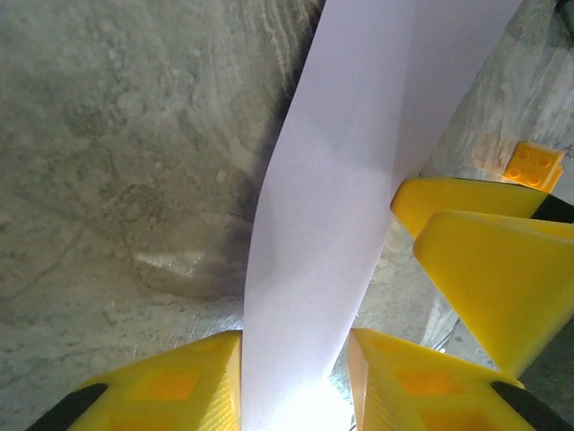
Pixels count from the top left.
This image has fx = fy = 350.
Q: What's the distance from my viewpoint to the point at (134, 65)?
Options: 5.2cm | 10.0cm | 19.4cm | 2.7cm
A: 5.2cm
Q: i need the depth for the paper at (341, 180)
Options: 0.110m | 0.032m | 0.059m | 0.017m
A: 0.110m
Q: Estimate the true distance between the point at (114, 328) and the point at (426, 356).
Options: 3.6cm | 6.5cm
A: 6.5cm
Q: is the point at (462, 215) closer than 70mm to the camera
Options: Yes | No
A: No
